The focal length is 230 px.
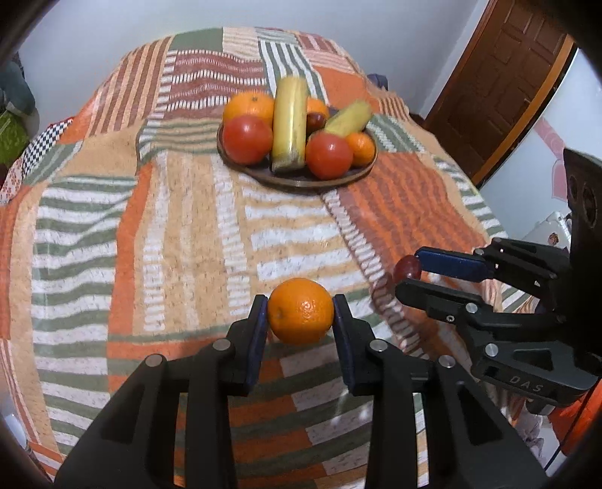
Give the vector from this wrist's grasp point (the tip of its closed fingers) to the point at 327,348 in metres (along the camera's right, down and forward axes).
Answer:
(0.016, 0.033, 0.007)

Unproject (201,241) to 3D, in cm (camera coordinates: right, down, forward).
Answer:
(-7.8, -0.1, 16.9)

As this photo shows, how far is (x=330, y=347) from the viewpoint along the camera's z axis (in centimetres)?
13.8

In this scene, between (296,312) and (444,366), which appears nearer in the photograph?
(444,366)

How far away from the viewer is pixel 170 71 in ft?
0.87

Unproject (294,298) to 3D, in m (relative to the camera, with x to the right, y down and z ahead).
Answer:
(-0.003, 0.025, 0.104)

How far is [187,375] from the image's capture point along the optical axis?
0.202 ft

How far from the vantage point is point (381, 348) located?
0.07 m

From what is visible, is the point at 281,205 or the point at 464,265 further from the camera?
the point at 281,205

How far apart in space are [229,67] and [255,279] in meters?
0.39

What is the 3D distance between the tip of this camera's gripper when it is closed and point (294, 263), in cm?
4.5

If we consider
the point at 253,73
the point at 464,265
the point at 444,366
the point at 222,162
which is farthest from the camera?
the point at 253,73

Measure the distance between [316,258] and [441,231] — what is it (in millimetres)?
147

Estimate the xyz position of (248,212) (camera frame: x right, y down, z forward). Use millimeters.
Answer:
(-42, -24, 180)

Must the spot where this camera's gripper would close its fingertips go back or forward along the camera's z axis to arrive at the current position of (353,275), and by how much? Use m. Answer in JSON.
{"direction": "forward", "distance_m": 0.041}

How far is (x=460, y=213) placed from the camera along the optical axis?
25.5cm

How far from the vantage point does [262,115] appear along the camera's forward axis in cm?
21.6

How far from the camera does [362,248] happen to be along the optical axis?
7.36 inches

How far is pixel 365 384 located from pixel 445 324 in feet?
0.42

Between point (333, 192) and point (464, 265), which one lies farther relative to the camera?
point (333, 192)

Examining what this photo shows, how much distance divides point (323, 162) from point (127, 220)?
0.18 metres

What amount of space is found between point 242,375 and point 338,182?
0.19 metres

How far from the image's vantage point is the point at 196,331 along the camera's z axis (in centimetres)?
13.1

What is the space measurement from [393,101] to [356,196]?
38.9 centimetres

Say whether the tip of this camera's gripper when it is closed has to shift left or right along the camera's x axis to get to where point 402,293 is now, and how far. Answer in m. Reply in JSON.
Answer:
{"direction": "right", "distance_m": 0.059}

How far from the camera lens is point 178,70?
0.890 ft

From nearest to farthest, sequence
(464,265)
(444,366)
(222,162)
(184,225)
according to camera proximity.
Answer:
1. (444,366)
2. (464,265)
3. (184,225)
4. (222,162)
